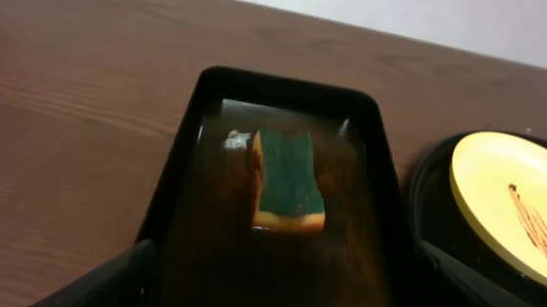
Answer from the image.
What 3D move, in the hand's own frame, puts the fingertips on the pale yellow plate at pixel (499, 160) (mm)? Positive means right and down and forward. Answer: [249, 103, 247]
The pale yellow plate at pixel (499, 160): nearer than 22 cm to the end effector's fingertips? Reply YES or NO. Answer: NO
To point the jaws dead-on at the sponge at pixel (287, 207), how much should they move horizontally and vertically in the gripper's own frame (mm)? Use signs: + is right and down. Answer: [3, 77]
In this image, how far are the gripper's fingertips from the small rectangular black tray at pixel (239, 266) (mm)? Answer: 149
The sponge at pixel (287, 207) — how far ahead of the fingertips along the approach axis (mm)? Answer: 126
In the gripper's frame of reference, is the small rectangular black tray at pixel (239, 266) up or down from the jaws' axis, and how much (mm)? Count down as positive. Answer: 109
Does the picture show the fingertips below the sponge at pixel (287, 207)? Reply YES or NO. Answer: YES
